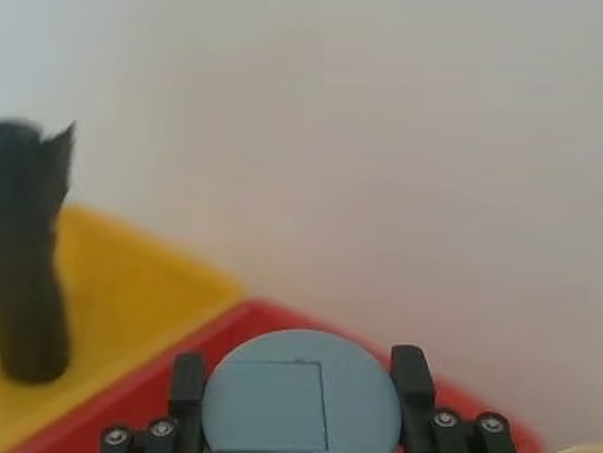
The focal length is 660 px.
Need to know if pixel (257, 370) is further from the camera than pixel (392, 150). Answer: no
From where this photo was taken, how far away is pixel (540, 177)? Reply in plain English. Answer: It's about 31.3 centimeters away.
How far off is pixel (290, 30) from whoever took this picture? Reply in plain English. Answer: Its depth is about 37.6 centimeters.
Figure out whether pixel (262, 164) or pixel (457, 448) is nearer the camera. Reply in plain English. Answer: The nearer one is pixel (457, 448).
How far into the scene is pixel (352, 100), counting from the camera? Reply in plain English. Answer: 36.6 centimeters from the camera.
